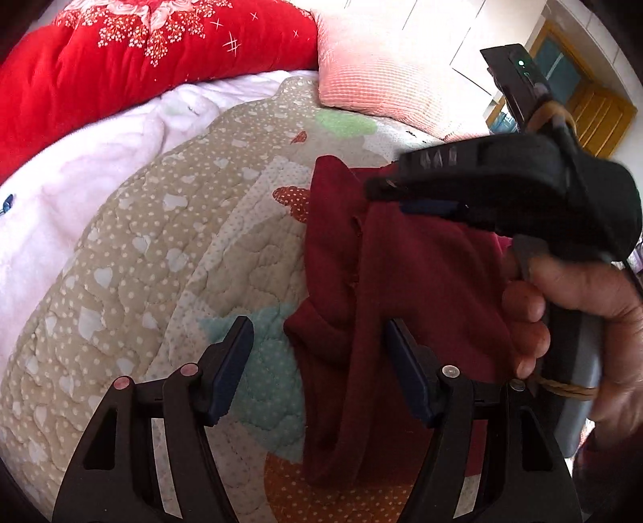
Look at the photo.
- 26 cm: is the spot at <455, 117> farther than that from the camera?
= yep
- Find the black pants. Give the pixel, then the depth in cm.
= not in the image
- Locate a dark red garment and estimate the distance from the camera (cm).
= <402, 282>, 13.4 cm
